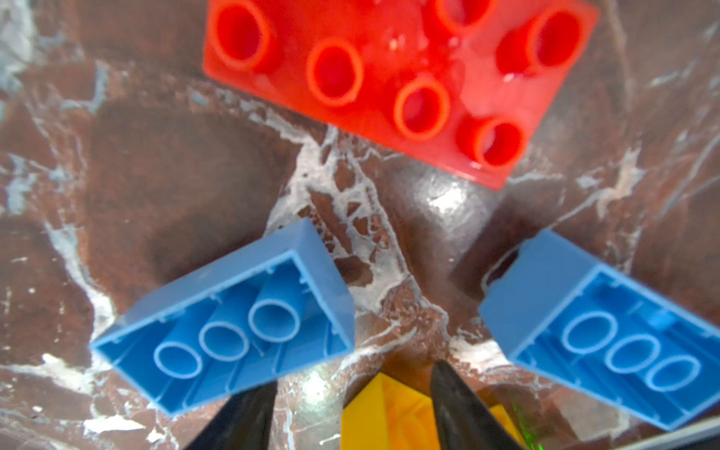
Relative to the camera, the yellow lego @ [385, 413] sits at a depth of 9.1 centimeters.
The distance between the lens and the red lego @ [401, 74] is 4.6 centimeters.
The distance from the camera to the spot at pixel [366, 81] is 4.7 centimeters.
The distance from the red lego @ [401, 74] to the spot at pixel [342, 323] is 5.4 centimeters.
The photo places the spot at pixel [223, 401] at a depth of 11.2 centimeters.
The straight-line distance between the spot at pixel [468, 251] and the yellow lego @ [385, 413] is 6.2 centimeters.
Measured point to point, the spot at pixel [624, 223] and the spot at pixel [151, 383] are 14.9 centimeters apart.
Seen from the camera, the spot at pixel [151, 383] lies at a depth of 7.5 centimeters.
